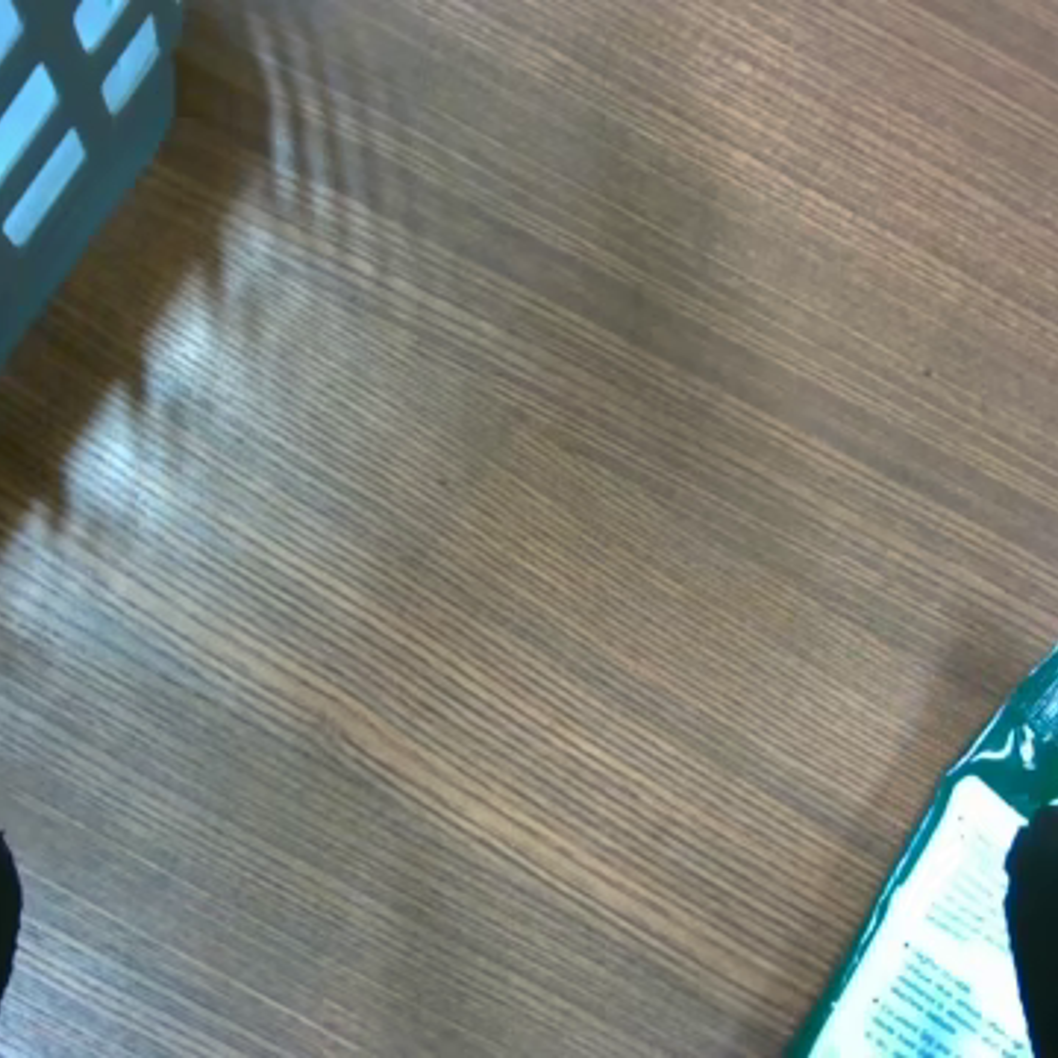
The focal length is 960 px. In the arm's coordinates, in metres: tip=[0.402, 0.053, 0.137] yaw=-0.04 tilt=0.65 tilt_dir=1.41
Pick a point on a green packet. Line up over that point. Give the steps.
Green packet: pixel (977, 880)
Going straight down, the gripper lands at: (451, 772)
Error right in the image ≈ 0.132 m
Error up in the image ≈ -0.025 m
Image right, in the arm's axes = (cos(yaw), sin(yaw)) = (cos(-0.04), sin(-0.04)) = (0.999, -0.040)
Image up, in the arm's axes = (-sin(yaw), cos(yaw)) = (0.040, 0.999)
Move = error right × image right + error up × image up = 0.132 × (0.999, -0.040) + (-0.025) × (0.040, 0.999) = (0.131, -0.030) m
Goal = tip + move = (0.402, 0.053) + (0.131, -0.030) = (0.533, 0.023) m
Length of the move = √(0.131² + (-0.030)²) = 0.134 m
Lined up before the move (within 0.02 m)? 0.134 ≥ 0.02, so no
